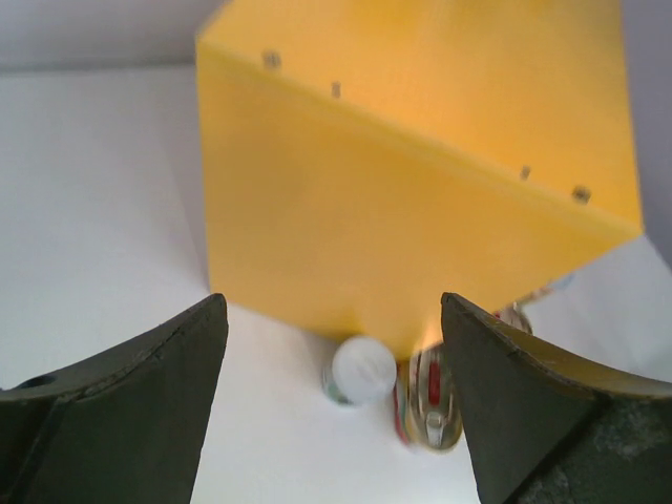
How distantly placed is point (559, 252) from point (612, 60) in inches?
5.73

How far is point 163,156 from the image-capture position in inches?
21.64

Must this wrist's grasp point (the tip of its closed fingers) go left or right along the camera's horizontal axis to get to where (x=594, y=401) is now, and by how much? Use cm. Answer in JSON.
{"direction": "right", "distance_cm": 4.0}

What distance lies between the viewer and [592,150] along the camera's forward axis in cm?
22.3

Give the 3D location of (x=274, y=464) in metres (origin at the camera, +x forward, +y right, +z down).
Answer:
(0.427, -0.068, 0.223)

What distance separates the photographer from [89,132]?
53.9 cm

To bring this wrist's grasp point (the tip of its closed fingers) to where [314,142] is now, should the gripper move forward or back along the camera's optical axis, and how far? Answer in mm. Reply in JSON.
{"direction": "forward", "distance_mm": 67}

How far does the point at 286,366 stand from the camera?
0.473 meters

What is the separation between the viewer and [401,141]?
19.9 centimetres

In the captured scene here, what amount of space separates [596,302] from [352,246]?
520mm

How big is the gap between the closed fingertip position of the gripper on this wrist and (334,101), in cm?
9.9

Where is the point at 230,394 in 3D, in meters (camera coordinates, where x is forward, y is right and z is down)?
(0.445, -0.119, 0.155)

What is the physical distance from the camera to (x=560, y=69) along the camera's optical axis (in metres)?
0.249

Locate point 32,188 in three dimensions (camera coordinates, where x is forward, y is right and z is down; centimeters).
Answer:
(48.8, -37.1, -7.8)

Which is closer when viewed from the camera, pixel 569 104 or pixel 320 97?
pixel 320 97

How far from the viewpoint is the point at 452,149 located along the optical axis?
0.196 meters

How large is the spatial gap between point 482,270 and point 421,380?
0.235m

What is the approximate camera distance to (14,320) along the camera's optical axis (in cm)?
42.4

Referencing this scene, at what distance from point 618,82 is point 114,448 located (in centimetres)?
32.4

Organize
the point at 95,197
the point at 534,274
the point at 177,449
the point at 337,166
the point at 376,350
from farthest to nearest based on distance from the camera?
1. the point at 95,197
2. the point at 376,350
3. the point at 534,274
4. the point at 337,166
5. the point at 177,449

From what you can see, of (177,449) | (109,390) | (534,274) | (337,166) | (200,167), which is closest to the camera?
(109,390)

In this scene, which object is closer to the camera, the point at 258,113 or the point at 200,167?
the point at 258,113

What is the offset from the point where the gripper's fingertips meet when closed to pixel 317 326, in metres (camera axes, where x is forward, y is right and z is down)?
(0.317, -0.022, 0.065)

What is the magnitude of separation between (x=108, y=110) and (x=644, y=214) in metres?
0.936

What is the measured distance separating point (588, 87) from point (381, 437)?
15.55 inches

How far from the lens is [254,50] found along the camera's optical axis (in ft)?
0.626

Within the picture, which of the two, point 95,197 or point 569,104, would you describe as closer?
point 569,104
